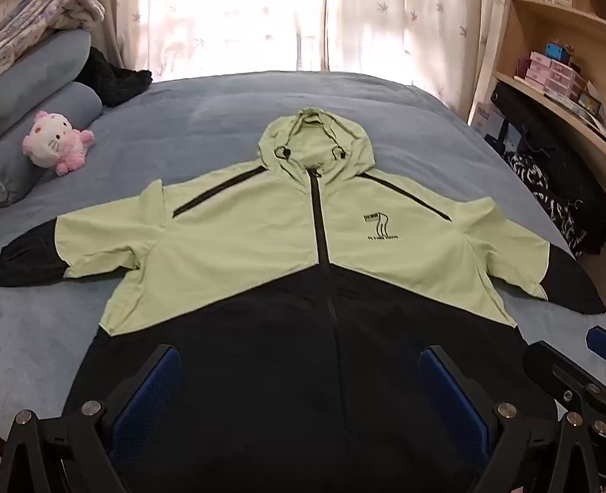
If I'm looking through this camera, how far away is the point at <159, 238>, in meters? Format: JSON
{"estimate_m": 0.395}
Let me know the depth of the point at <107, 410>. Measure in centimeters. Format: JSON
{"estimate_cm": 5.9}
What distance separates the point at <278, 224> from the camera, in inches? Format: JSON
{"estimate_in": 18.0}
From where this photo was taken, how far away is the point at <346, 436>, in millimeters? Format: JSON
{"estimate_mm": 216}
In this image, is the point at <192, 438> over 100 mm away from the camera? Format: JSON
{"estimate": true}
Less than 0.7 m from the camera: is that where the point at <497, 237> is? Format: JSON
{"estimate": true}
